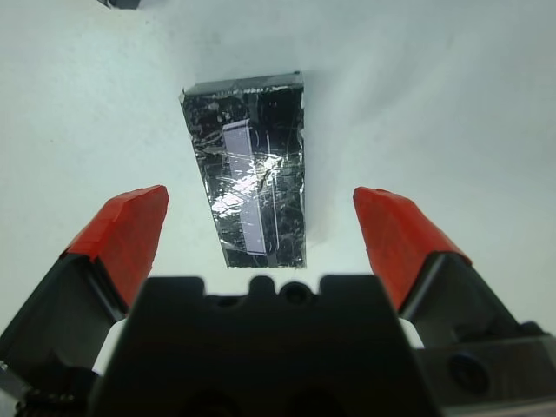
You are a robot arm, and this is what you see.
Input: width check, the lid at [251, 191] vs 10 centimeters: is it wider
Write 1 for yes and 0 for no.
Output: 0
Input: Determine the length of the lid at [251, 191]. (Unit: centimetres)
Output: 12.3
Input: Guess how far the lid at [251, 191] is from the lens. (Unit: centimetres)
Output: 15.4
